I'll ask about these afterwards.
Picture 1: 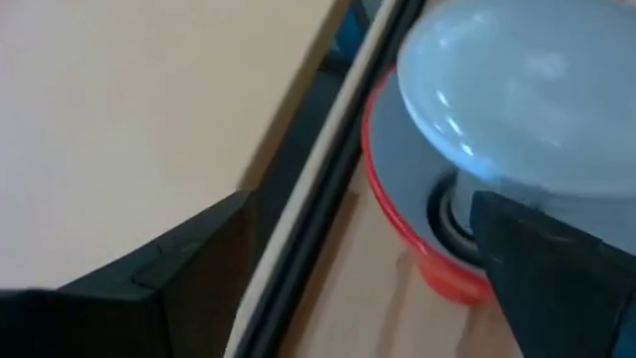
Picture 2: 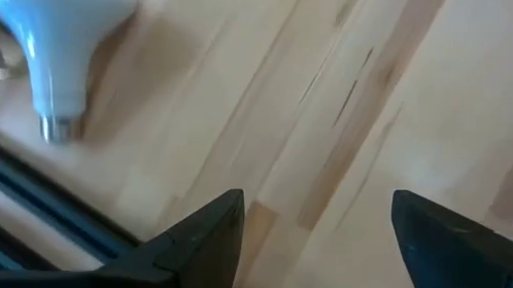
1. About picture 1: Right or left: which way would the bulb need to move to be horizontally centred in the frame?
left
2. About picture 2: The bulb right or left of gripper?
left
